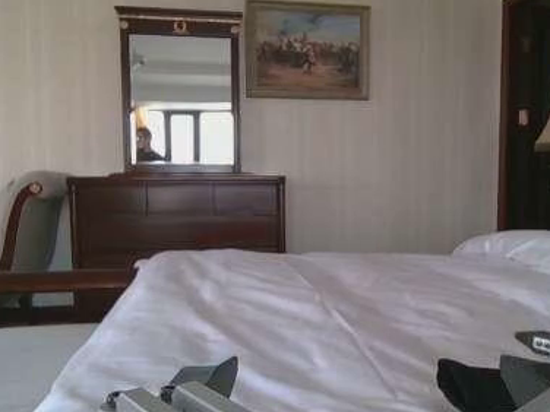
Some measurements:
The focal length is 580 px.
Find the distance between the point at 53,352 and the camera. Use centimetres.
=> 137.3 centimetres
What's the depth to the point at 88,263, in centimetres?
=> 324.2 centimetres
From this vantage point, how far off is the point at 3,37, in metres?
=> 3.623 metres
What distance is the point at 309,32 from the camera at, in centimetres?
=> 379.7 centimetres
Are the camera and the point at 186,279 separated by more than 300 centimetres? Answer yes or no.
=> No
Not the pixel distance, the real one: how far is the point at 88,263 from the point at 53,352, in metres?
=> 1.932 metres
